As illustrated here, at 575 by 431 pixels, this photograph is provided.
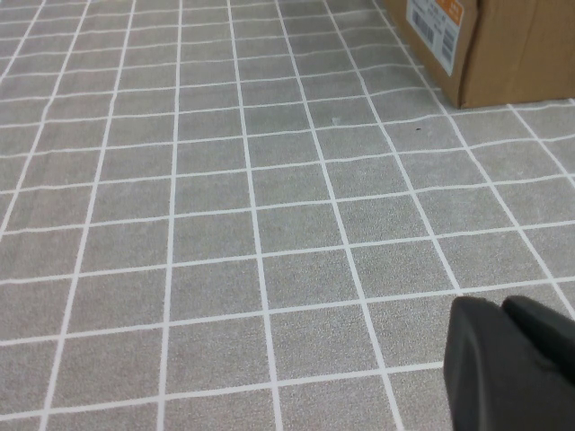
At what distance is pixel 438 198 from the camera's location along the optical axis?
0.323m

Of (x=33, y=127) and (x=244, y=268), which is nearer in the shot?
(x=244, y=268)

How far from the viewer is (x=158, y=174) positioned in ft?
1.141

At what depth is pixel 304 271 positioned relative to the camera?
283 mm

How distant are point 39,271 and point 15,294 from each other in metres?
0.017

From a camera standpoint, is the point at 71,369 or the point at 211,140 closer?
the point at 71,369

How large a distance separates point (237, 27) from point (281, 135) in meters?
0.187

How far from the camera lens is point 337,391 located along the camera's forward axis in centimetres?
23.3

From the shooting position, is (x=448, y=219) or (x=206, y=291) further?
(x=448, y=219)

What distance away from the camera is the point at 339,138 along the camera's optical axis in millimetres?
372

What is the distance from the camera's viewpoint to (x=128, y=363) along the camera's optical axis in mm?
246

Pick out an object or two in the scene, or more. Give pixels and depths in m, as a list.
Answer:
- printed label (432, 27): 0.413 m

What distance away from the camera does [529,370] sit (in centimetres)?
8.1

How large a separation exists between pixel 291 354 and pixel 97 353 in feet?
0.290

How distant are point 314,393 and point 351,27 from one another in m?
0.377

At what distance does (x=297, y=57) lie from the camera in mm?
463

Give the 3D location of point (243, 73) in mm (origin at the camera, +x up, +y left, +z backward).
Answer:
(126, 34, -446)

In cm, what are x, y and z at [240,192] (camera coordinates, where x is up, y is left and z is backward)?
(2.2, 2.7, -33.3)
